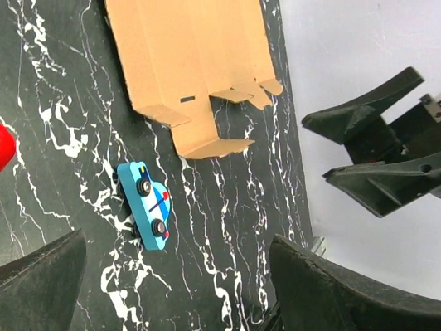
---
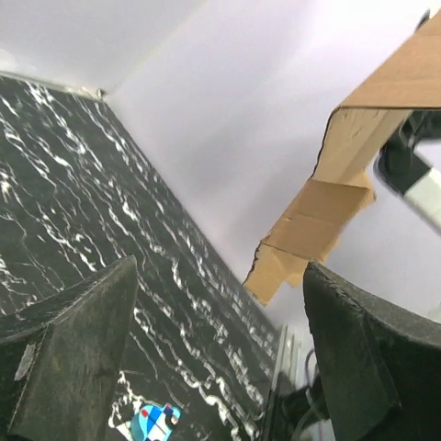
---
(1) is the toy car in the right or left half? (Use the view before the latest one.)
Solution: left
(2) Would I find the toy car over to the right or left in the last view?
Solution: left
